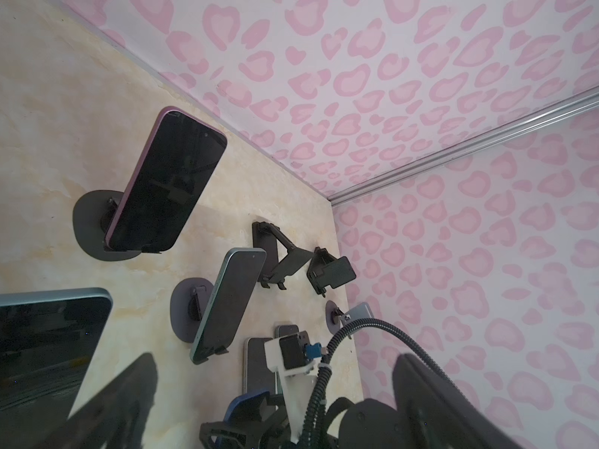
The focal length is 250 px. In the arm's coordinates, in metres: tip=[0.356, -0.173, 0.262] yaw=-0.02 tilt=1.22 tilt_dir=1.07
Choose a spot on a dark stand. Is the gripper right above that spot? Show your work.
Dark stand: pixel (88, 217)
Spot straight below the gripper: (52, 376)
Gap right in the image ≈ -0.019 m, ignoring height (the point only appears right of the landing spot because of the viewpoint)
Gap up in the image ≈ 0.147 m
Image right, in the arm's axes = (cos(yaw), sin(yaw)) = (cos(-0.02), sin(-0.02)) = (1.000, -0.020)
Image up, in the arm's axes = (-sin(yaw), cos(yaw)) = (0.020, 1.000)
Move = gap right * image right + gap up * image up = -0.019 * (1.000, -0.020) + 0.147 * (0.020, 1.000) = (-0.016, 0.147) m
Target = tip + move = (0.356, -0.173) + (-0.016, 0.147) = (0.340, -0.026) m
Distance to move = sqrt((-0.016)^2 + 0.147^2) = 0.148 m
Lined up (within 0.02 m)? 0.148 >= 0.02, so no
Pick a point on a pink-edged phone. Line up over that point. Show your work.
Pink-edged phone: pixel (165, 182)
Spot straight below the gripper: (52, 376)
Gap right in the image ≈ 0.003 m
Gap up in the image ≈ 0.150 m
Image right, in the arm's axes = (cos(yaw), sin(yaw)) = (cos(-0.02), sin(-0.02)) = (1.000, -0.020)
Image up, in the arm's axes = (-sin(yaw), cos(yaw)) = (0.020, 1.000)
Move = gap right * image right + gap up * image up = 0.003 * (1.000, -0.020) + 0.150 * (0.020, 1.000) = (0.006, 0.150) m
Target = tip + move = (0.356, -0.173) + (0.006, 0.150) = (0.362, -0.023) m
Distance to move = sqrt(0.006^2 + 0.150^2) = 0.150 m
Lined up already (within 0.02 m)? 0.150 >= 0.02, so no
